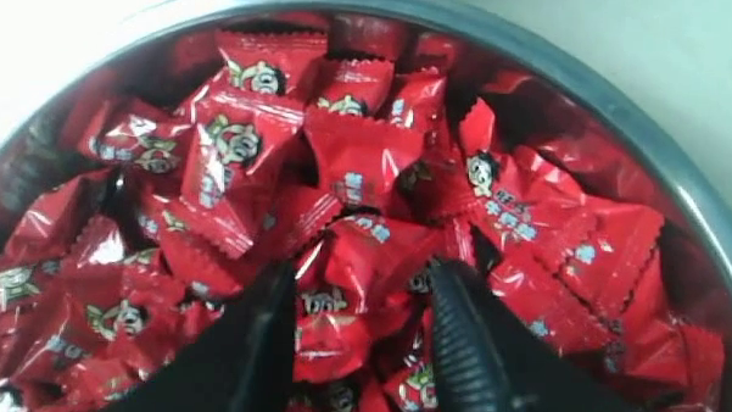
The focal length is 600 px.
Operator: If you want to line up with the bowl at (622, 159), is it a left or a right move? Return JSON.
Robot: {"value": "right"}
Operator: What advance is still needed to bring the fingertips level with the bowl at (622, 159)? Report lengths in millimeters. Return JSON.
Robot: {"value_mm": 28}
